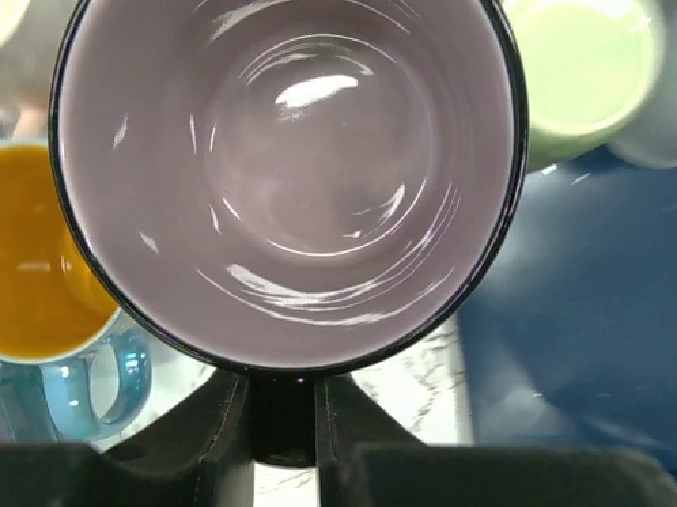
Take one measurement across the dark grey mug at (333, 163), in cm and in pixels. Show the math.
Actual size ≈ 8.2 cm
Edges: (53, 163), (524, 163)
Apparent size = 524 − 53 = 471 px
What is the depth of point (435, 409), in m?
0.320
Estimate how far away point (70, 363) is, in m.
0.211
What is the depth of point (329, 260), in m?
0.114
